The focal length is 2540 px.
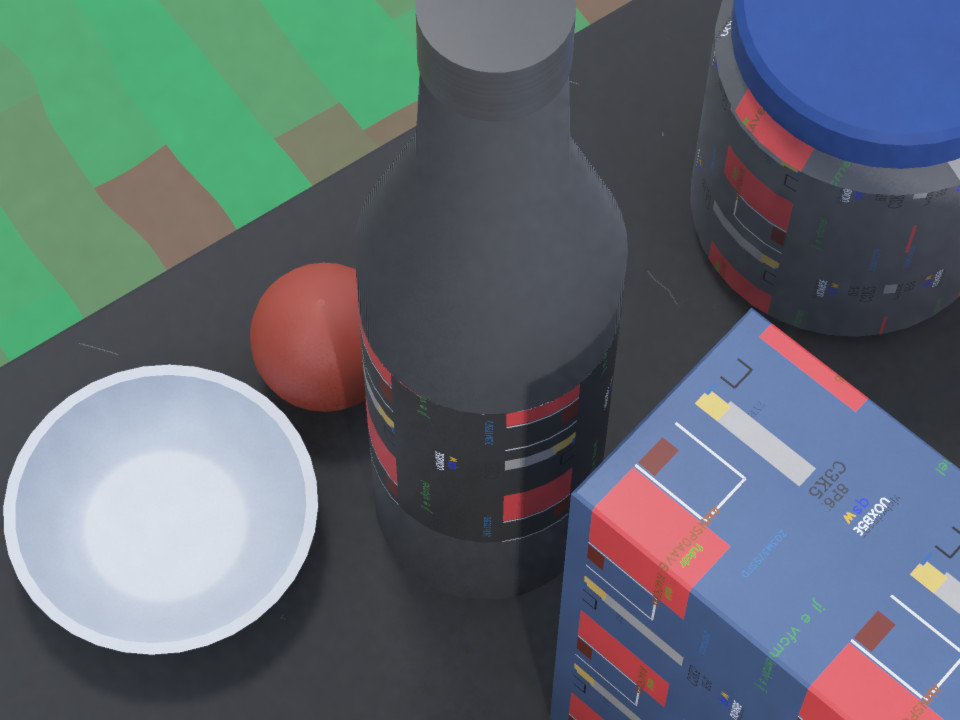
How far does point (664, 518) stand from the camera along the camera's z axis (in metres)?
0.52

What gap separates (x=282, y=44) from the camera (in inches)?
70.22

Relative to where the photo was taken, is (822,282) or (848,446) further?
(822,282)

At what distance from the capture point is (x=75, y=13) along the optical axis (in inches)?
70.64

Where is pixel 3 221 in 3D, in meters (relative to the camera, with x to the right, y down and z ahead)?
(-0.323, -0.094, 1.719)

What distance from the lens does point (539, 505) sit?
61.7cm

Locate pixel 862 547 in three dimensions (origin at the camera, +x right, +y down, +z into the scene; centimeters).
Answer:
(7.8, 3.8, 51.6)

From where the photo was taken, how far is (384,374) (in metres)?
0.57

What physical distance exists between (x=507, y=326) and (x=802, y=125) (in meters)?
0.12

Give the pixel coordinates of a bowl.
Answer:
[160, 509]

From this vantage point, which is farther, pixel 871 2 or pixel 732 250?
pixel 732 250

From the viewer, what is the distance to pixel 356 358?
66.2 cm

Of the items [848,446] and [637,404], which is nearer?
[848,446]

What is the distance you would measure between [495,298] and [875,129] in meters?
0.13

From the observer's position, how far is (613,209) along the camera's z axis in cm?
55.0

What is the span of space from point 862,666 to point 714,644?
3.4cm

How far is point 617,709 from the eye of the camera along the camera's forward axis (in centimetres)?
60.4

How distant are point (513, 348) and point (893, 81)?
138 millimetres

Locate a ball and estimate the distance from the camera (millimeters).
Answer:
(311, 338), 658 millimeters
